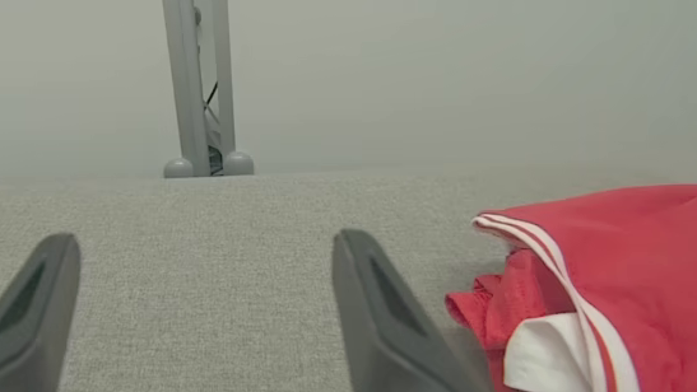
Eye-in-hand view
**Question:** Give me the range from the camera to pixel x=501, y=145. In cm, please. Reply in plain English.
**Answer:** The camera is separated from pixel x=501, y=145 by 83.3 cm.

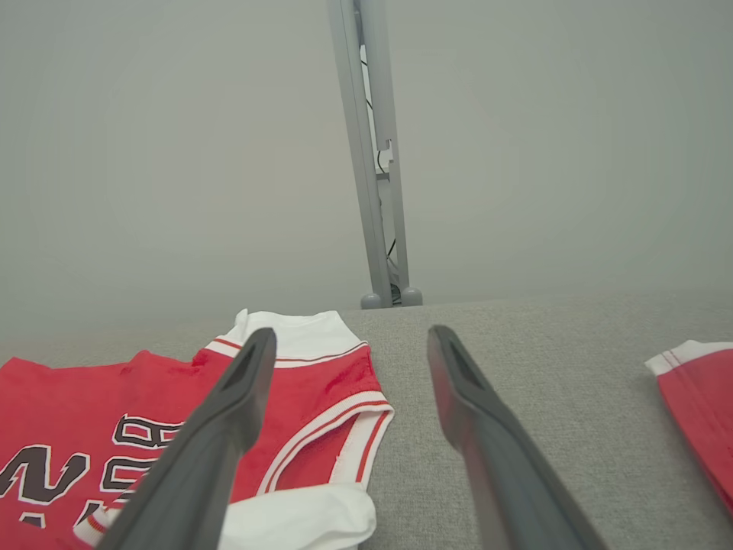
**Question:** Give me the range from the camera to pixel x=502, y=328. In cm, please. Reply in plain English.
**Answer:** The camera is separated from pixel x=502, y=328 by 34.5 cm.

